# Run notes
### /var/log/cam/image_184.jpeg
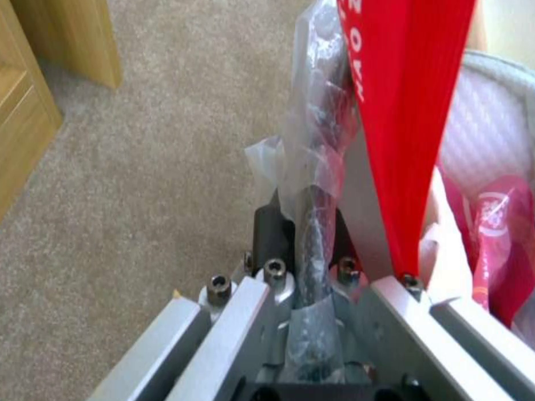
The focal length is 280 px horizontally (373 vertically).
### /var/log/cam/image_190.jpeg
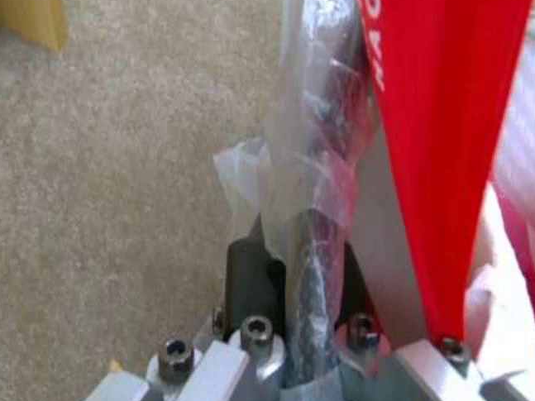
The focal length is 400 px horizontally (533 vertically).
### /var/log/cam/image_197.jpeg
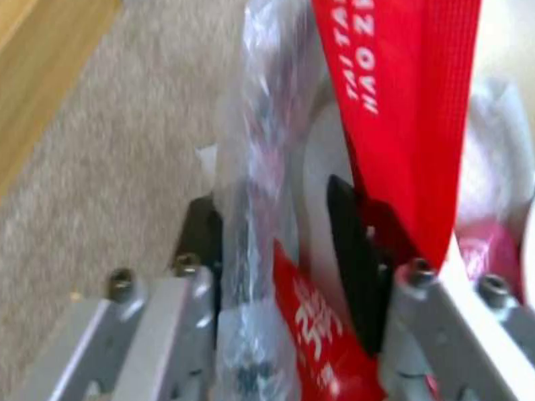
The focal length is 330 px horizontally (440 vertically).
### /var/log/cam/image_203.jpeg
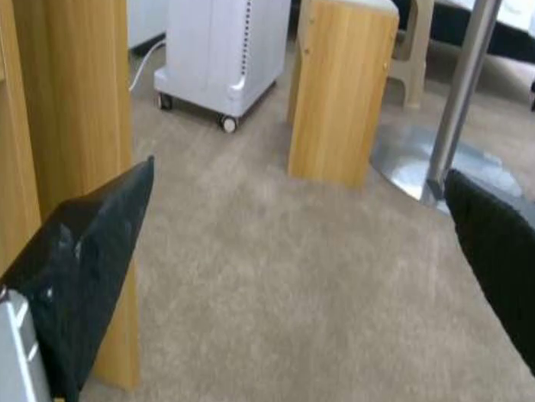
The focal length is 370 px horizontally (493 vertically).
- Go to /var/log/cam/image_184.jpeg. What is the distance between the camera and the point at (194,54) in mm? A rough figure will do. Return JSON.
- {"value_mm": 541}
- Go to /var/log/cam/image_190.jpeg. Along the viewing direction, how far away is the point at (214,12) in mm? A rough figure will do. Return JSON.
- {"value_mm": 550}
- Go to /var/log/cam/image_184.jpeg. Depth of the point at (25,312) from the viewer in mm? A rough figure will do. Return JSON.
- {"value_mm": 326}
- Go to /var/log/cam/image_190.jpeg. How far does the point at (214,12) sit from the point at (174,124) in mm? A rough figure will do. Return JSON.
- {"value_mm": 154}
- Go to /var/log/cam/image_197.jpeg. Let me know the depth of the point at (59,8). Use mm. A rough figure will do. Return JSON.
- {"value_mm": 314}
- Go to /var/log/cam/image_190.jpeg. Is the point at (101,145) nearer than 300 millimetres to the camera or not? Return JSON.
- {"value": false}
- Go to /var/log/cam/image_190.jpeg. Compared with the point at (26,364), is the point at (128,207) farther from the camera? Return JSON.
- {"value": true}
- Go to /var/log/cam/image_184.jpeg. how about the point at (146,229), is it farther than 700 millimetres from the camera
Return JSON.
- {"value": false}
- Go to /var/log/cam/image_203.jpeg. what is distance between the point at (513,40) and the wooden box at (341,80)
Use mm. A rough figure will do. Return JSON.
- {"value_mm": 1602}
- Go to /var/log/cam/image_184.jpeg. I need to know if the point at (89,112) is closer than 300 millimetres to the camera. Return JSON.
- {"value": false}
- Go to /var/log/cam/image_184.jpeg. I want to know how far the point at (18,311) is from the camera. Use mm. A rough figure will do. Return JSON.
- {"value_mm": 325}
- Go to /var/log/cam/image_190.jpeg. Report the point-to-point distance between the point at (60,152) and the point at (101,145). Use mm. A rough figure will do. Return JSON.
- {"value_mm": 42}
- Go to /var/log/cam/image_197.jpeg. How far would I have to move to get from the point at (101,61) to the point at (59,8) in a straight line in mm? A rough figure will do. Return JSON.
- {"value_mm": 71}
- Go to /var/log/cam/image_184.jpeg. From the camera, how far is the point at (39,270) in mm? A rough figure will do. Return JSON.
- {"value_mm": 346}
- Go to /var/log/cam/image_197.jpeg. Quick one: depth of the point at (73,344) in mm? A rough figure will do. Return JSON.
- {"value_mm": 66}
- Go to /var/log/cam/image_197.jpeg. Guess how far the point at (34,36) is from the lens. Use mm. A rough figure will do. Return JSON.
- {"value_mm": 294}
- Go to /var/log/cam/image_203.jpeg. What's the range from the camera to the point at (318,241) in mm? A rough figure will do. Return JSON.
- {"value_mm": 883}
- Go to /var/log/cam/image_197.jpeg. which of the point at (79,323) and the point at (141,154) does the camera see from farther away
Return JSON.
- {"value": "point at (141,154)"}
